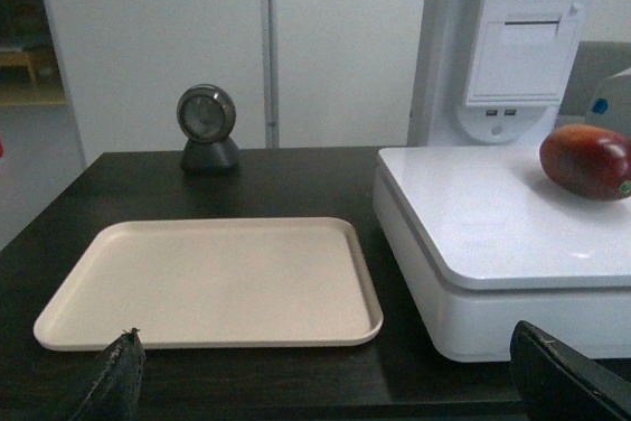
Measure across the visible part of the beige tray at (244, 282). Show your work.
Real span ≈ 30.7 cm
Endpoints: (61, 286), (371, 280)
Span in pixels = √((371 − 61)² + (286 − 280)²) = 310 px
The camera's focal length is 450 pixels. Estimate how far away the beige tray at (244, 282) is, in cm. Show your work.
Distance from the camera = focal length × real span ÷ span in pixels = 450 × 30.7 ÷ 310 = 44.6 cm
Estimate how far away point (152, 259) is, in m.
0.51
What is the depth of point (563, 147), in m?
0.41
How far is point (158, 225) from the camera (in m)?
0.56
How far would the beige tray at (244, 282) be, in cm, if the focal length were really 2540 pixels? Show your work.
Distance from the camera = focal length × real span ÷ span in pixels = 2540 × 30.7 ÷ 310 = 251.5 cm
